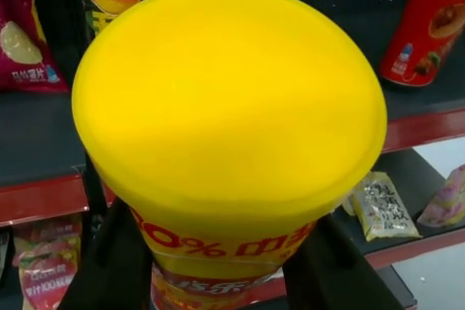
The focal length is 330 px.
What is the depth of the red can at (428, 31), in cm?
38.8
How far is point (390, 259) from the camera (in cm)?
76.9
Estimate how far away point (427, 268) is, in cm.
131.4
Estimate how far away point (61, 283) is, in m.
0.636
